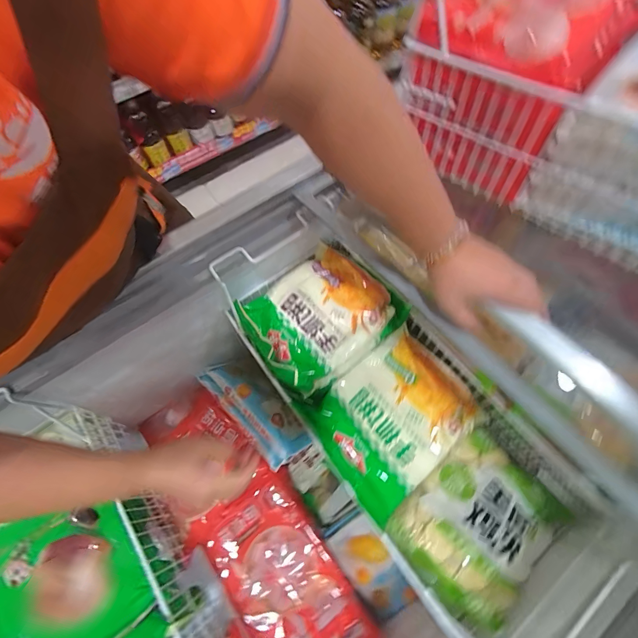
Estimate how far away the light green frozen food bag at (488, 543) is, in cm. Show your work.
Opposite edges: (400, 504), (511, 609)
Real size ≈ 23.6 cm
Size in the image = √((511 - 400)² + (609 - 504)²) = 153 px
Focal length ≈ 330 px
Distance from the camera = focal length × real size / size in the image = 330 × 23.6 / 153 = 50.9 cm
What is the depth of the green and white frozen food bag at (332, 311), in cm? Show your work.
Opposite edges: (263, 363), (370, 272)
Real size ≈ 25.8 cm
Size in the image = √((370 - 263)² + (363 - 272)²) = 140 px
Distance from the camera = focal length × real size / size in the image = 330 × 25.8 / 140 = 60.8 cm
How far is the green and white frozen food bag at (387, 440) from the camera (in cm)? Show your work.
Opposite edges: (338, 473), (459, 382)
Real size ≈ 25.6 cm
Size in the image = √((459 - 338)² + (473 - 382)²) = 151 px
Distance from the camera = focal length × real size / size in the image = 330 × 25.6 / 151 = 55.9 cm
